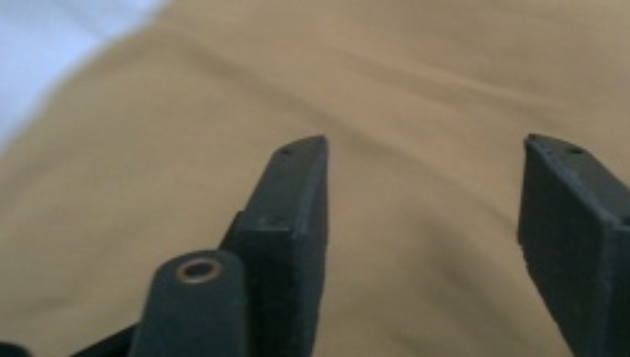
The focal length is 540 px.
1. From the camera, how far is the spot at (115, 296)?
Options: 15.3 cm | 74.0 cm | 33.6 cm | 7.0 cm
15.3 cm
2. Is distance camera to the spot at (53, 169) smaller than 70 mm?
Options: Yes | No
No
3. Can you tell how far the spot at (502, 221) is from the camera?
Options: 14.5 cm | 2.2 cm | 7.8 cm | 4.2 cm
14.5 cm
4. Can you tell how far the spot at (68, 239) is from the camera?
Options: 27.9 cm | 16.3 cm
16.3 cm
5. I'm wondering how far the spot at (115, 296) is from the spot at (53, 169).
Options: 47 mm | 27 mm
47 mm
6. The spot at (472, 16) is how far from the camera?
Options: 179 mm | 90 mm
179 mm
